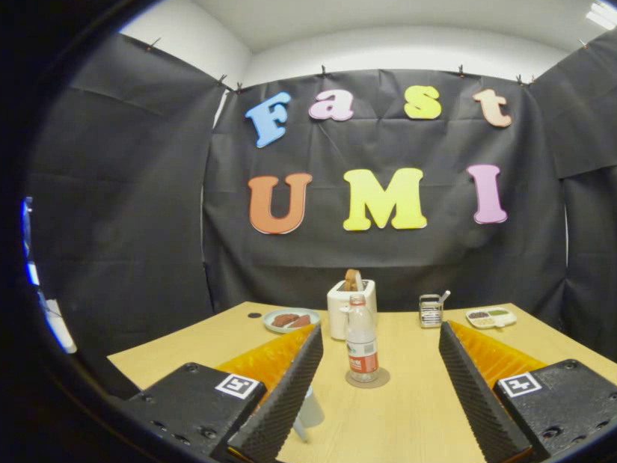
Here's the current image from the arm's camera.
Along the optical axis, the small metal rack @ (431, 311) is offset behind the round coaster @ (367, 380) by 9 inches.
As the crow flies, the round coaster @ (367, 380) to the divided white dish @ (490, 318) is 19 inches.
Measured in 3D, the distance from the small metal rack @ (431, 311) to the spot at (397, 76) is 52 inches.
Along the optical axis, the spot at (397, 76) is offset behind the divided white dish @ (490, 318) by 18 inches.
